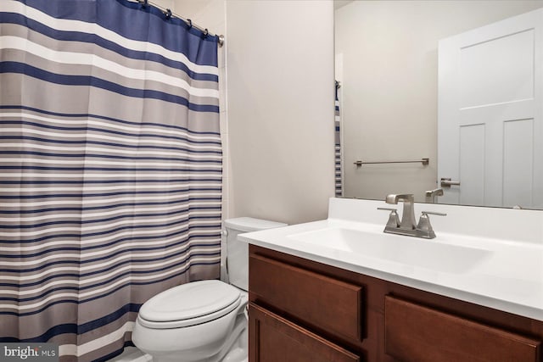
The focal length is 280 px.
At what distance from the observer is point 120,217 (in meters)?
1.37

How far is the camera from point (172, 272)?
5.11 ft

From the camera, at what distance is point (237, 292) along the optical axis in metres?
1.33

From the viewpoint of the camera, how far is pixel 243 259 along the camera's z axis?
1481 mm

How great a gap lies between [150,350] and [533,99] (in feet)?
5.19

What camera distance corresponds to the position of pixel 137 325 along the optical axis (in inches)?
45.6

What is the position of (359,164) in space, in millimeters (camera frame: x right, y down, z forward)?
(394, -72, 1251)

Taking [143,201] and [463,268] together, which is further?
[143,201]

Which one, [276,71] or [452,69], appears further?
[276,71]

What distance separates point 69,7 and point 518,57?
1.72m

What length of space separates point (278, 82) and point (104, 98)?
2.83 ft

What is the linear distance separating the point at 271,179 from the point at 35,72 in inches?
45.1

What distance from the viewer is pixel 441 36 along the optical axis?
1.03m

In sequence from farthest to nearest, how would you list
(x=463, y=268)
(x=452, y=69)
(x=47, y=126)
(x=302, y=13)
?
(x=302, y=13)
(x=47, y=126)
(x=452, y=69)
(x=463, y=268)

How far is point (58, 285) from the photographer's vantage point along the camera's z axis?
4.00 ft

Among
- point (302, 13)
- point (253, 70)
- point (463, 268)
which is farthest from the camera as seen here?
point (253, 70)

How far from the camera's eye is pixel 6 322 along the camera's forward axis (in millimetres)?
1131

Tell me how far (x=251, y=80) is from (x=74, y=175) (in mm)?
1050

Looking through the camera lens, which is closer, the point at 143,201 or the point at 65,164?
the point at 65,164

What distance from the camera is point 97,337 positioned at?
4.25 ft

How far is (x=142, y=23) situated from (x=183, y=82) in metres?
0.34

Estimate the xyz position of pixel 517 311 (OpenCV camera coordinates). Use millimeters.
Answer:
(394, 210, 448)

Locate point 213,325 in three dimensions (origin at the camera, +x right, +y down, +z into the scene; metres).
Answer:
(-0.24, 0.60, 1.16)
